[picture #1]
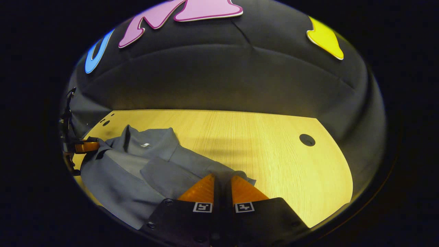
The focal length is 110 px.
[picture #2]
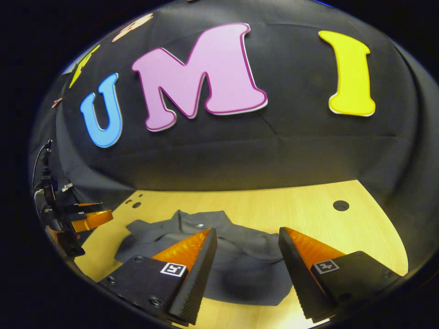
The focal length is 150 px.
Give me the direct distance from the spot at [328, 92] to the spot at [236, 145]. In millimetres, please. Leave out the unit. 298
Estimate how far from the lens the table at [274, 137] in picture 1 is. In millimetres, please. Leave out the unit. 262
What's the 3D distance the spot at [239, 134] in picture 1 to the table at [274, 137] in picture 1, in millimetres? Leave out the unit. 94
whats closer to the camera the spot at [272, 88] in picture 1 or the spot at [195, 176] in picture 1 spot at [195, 176] in picture 1
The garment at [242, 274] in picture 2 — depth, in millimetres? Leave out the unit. 217
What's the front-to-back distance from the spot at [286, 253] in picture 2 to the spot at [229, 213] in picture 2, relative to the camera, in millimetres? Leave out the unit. 358
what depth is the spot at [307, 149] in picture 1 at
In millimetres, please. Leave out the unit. 215
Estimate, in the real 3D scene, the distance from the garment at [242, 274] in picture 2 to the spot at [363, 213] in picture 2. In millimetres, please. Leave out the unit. 390
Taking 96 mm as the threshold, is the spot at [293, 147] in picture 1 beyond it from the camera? yes
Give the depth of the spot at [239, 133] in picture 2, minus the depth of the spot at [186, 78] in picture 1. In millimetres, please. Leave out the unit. 113
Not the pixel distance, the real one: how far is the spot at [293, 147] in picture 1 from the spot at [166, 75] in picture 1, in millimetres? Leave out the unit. 402
